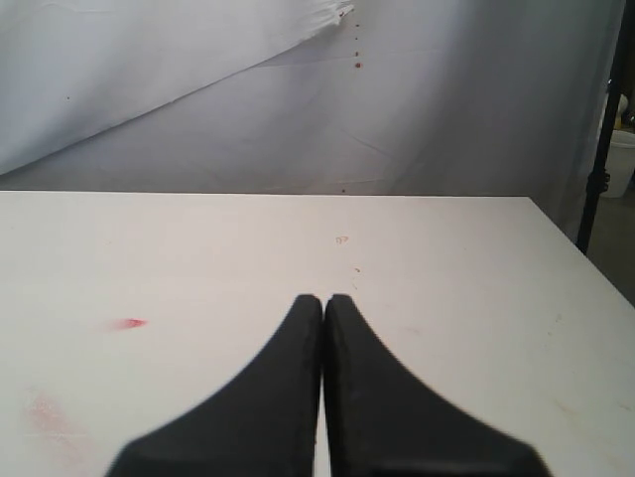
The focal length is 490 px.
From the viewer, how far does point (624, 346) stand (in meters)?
0.444

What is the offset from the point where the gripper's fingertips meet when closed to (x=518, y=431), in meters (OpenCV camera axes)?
(0.145, 0.121, 0.239)

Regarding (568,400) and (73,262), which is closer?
(568,400)

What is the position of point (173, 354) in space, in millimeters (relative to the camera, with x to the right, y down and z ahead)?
(-123, 116, 421)

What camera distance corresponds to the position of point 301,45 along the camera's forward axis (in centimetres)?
90.9

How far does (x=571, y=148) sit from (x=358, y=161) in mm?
442

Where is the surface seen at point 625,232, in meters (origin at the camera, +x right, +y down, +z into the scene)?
(1.543, 0.067, 2.465)

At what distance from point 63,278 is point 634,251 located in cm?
247.7

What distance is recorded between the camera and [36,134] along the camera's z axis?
942 millimetres

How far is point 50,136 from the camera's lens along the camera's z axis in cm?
94.6

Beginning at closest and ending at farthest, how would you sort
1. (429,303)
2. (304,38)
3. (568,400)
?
(568,400) → (429,303) → (304,38)

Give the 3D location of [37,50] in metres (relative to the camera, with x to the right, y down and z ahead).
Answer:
(-0.496, -0.299, 0.877)

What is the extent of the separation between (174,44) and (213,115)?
0.143 meters

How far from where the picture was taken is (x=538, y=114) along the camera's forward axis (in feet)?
3.245

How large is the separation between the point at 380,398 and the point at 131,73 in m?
0.953

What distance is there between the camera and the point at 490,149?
101.6 cm

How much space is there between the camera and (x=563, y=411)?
0.376 metres

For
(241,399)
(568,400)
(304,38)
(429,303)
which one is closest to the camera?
(241,399)

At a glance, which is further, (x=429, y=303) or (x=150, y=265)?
(x=150, y=265)

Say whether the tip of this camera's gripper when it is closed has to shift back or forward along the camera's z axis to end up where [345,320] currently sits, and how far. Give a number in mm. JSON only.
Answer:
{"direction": "back", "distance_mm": 19}

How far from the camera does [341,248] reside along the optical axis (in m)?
0.585

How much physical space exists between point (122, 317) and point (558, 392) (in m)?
0.383

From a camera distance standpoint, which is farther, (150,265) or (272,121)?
(272,121)

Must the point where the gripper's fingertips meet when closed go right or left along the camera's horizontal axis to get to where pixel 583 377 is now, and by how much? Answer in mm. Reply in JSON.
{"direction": "right", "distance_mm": 220}

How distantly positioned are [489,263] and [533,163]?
1.841ft

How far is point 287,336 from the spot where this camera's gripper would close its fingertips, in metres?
0.030

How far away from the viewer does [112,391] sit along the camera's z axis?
1.257 feet
